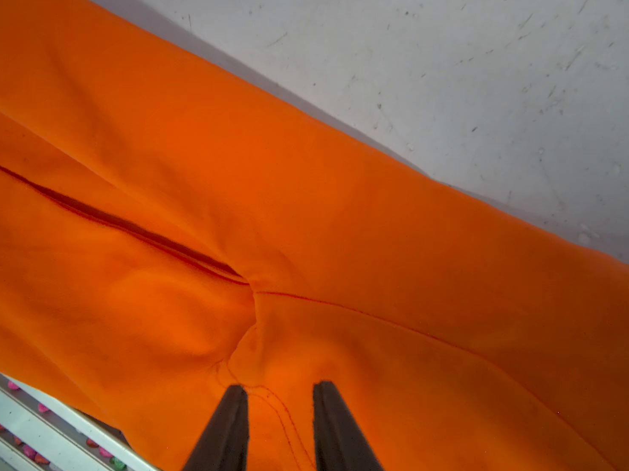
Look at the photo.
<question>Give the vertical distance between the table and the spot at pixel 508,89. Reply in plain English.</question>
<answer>It's 0.0cm up.</answer>
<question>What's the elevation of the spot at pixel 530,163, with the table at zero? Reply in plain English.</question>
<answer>It's 0.0cm up.</answer>
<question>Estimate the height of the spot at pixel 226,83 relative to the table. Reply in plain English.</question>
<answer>Its height is 1.9cm.</answer>
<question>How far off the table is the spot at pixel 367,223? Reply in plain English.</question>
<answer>It's 1.6cm up.</answer>
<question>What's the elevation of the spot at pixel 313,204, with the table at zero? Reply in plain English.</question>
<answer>It's 2.0cm up.</answer>
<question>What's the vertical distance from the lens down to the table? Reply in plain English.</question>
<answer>It's 16.9cm up.</answer>
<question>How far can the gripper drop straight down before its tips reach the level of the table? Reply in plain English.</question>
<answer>The tips are 7.6cm up.</answer>
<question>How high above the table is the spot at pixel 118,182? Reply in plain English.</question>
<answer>Its height is 3.2cm.</answer>
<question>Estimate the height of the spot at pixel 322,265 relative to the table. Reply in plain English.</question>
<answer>It's 1.9cm up.</answer>
